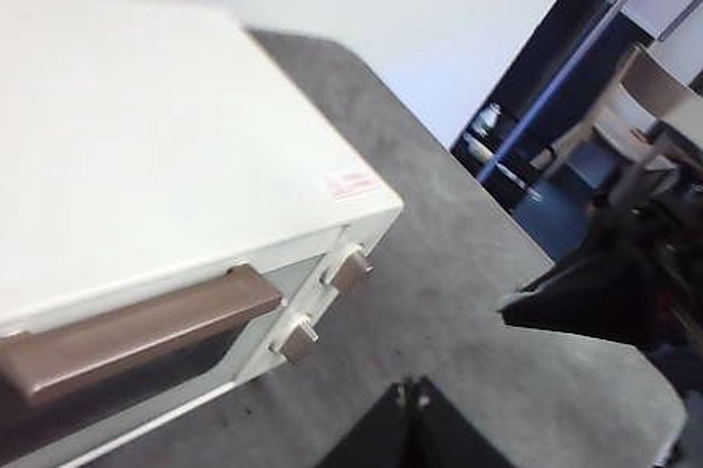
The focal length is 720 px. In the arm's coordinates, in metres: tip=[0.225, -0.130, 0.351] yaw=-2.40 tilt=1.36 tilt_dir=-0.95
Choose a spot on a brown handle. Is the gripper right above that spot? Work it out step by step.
Brown handle: pixel (56, 362)
Where the gripper would land: below the image
Gap right in the image ≈ -0.070 m
Gap up in the image ≈ 0.110 m
Image right, in the arm's axes = (cos(yaw), sin(yaw)) = (cos(-2.40), sin(-2.40)) = (-0.737, -0.675)
Image up, in the arm's axes = (-sin(yaw), cos(yaw)) = (0.675, -0.737)
Move = gap right × image right + gap up × image up = -0.070 × (-0.737, -0.675) + 0.110 × (0.675, -0.737) = (0.126, -0.034) m
Target = tip + move = (0.225, -0.130) + (0.126, -0.034) = (0.351, -0.164) m
Length of the move = √(0.126² + (-0.034)²) = 0.131 m
Lined up (within 0.02 m)? 0.131 ≥ 0.02, so no
